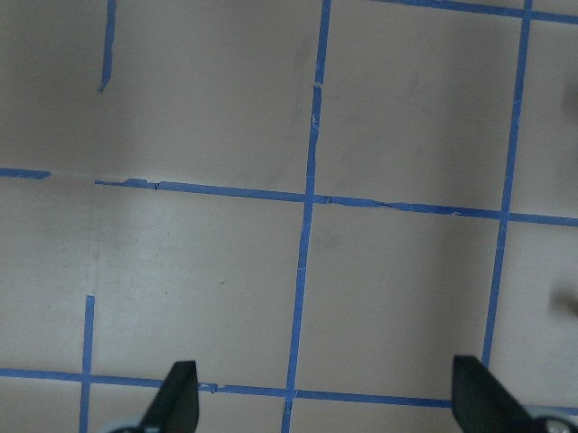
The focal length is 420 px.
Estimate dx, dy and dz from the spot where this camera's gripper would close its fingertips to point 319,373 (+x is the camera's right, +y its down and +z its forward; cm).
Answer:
(2.4, 13.6, 36.2)

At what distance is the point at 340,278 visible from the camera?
0.510 meters

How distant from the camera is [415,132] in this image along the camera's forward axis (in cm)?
49.3

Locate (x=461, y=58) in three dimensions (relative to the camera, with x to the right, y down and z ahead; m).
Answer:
(0.199, -0.185, 0.485)

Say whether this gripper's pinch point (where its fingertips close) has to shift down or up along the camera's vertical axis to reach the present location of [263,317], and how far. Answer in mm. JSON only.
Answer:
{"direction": "down", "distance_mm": 64}

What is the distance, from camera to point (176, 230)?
497 mm

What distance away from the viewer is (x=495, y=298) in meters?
0.519

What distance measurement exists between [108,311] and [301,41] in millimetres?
390

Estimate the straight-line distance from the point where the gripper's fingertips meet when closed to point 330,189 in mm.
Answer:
352

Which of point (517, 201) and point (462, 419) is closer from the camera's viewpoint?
point (462, 419)

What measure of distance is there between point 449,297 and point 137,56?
466 mm

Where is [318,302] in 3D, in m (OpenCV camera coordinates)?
(0.034, 0.104, 0.513)

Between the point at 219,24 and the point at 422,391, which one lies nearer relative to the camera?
the point at 219,24

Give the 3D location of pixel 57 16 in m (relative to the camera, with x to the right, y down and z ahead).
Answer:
(-0.260, -0.225, 0.466)

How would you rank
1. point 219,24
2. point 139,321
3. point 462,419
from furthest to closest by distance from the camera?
point 139,321 → point 219,24 → point 462,419

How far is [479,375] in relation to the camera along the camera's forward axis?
0.421ft

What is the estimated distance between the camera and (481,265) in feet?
1.687

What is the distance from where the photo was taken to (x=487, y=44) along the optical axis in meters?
0.484

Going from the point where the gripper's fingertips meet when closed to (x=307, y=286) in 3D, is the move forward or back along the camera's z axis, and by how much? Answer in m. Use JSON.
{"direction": "forward", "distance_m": 0.350}

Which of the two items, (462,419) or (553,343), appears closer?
(462,419)

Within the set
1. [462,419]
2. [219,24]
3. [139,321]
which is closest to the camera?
[462,419]

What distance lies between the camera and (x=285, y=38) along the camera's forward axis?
476mm

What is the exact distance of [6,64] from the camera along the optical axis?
0.470 m

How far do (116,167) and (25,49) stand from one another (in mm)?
164

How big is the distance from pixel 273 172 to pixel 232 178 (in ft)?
0.158

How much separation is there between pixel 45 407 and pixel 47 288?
0.151 metres

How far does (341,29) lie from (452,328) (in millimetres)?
384
